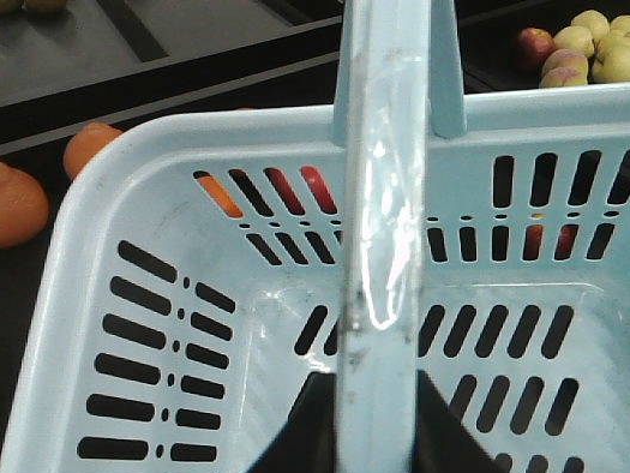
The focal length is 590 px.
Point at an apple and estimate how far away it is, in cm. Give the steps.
Position in the image: (533, 47)
Edge pixels: (513, 47), (552, 52)
Size in pixels = sqrt((552 - 513)^2 + (52 - 47)^2) = 39 px
Real size: about 6.8 cm
Depth = focal length * real size / size in pixels = 590 * 6.8 / 39 = 102.9 cm
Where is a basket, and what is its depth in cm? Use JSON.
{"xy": [600, 363], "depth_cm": 31.0}
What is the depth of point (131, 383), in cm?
26.1
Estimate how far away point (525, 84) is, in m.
1.038
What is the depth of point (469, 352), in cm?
32.9
